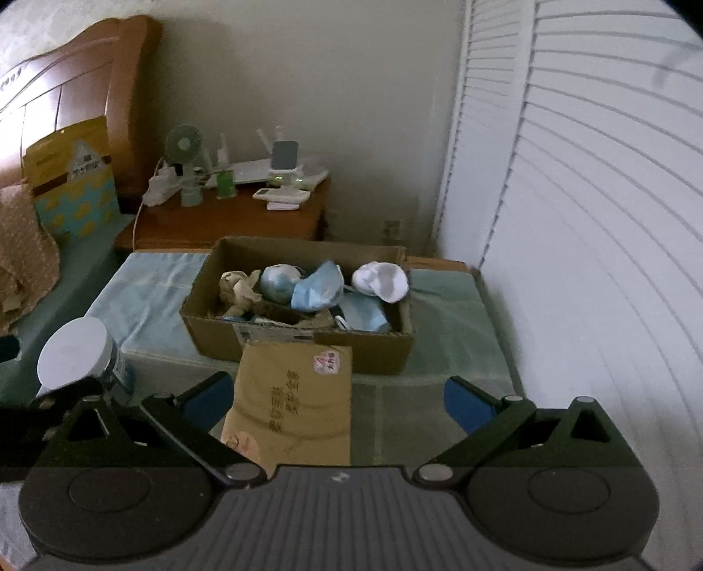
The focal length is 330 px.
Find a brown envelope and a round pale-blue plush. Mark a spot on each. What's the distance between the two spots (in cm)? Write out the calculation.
Brown envelope: pixel (294, 403), depth ~ 23.5 cm
Round pale-blue plush: pixel (277, 280), depth ~ 34.8 cm
Offset in the image plane ~ 10.4 cm
Depth offset = 34.8 - 23.5 = 11.3 cm
Straight-line distance = sqrt(offset in the image plane**2 + depth offset**2) = sqrt(10.4**2 + 11.3**2) = 15.4 cm
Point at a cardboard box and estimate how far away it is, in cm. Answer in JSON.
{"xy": [307, 337], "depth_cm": 29.2}
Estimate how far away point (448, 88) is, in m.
0.70
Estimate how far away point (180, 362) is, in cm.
33.1
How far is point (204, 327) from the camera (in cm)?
29.7
